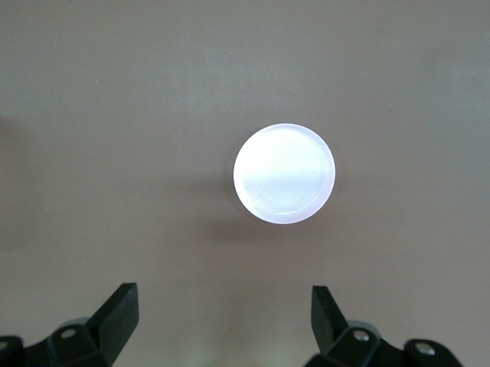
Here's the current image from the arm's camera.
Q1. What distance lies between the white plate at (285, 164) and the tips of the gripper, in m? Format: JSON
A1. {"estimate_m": 0.408}

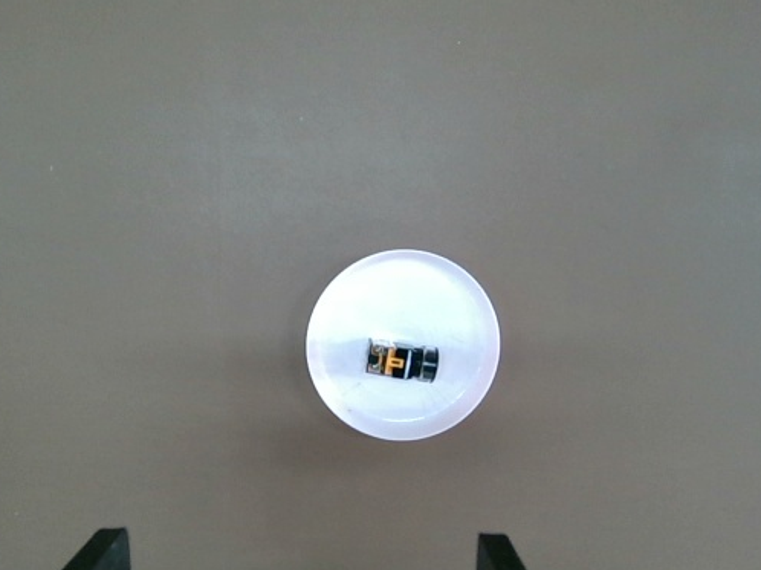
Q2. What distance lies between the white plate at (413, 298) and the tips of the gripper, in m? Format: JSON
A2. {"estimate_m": 0.429}

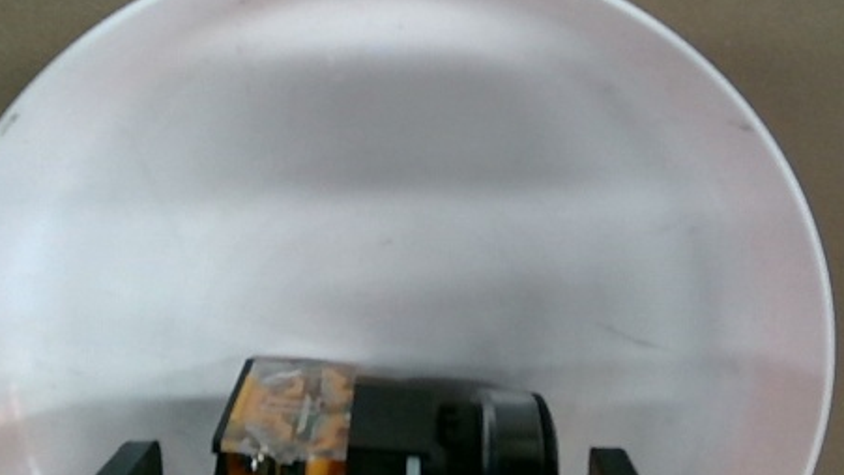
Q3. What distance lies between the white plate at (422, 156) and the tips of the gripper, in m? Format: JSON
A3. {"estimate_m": 0.071}

